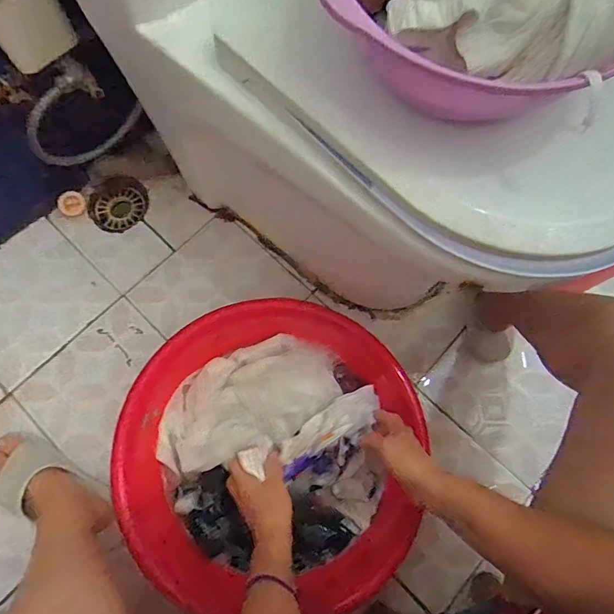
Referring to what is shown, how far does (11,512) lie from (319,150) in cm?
71.0

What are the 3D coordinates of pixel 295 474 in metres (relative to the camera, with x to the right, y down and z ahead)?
(-0.015, 0.218, 0.576)

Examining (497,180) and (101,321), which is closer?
(497,180)

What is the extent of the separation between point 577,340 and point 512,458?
0.309 metres

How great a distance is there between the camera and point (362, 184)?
404 mm

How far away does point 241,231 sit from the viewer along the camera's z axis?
32.10 inches

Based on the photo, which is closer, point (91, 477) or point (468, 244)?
point (468, 244)

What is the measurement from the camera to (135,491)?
579 mm

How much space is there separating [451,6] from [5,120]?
2.487ft

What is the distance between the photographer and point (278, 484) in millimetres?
542

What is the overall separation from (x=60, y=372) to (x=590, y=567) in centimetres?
77.8

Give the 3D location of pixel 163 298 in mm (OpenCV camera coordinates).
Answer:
(-261, -15, 796)

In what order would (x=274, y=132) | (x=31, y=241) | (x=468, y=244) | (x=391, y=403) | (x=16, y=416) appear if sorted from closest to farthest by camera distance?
(x=468, y=244)
(x=274, y=132)
(x=391, y=403)
(x=16, y=416)
(x=31, y=241)

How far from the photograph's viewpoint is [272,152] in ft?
1.570

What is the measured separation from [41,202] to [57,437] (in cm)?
43.6

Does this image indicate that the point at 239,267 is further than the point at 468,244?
Yes

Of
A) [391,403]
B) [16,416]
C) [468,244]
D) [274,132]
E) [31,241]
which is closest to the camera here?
[468,244]

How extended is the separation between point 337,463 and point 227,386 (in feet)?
0.654

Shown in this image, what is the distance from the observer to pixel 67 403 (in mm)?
748

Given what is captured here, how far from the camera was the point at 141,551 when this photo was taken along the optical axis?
1.826 ft

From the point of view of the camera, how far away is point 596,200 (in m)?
0.835

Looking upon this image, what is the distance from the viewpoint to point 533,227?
1139mm

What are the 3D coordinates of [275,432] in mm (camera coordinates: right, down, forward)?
(-47, 185, 654)
